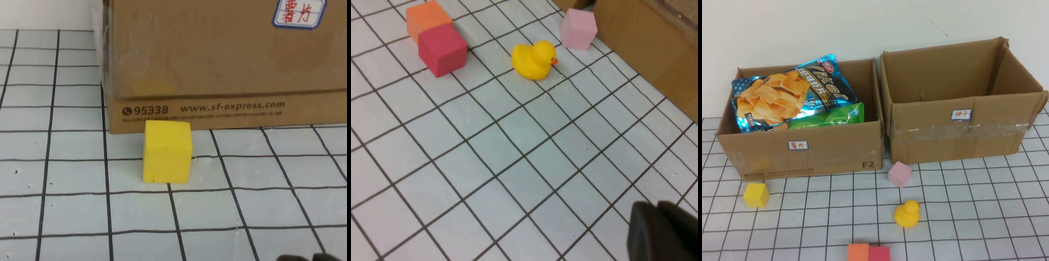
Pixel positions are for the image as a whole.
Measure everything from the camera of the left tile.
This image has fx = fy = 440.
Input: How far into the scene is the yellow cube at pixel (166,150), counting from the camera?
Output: Depth: 33.4 cm.
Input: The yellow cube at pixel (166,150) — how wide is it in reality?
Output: 3.7 cm, roughly.
